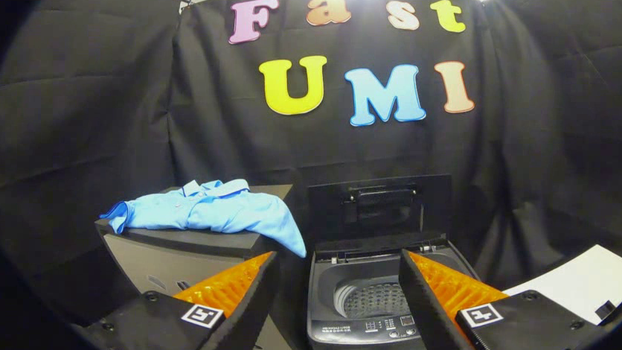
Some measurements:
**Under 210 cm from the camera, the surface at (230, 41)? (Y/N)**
Y

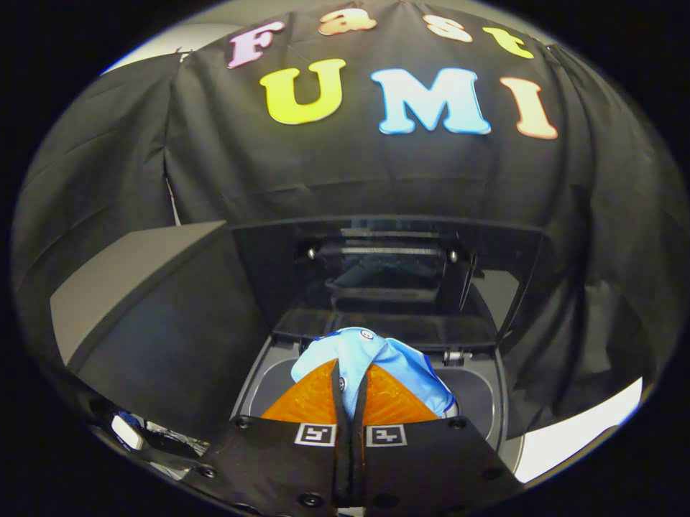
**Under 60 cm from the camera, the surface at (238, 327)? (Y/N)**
Y

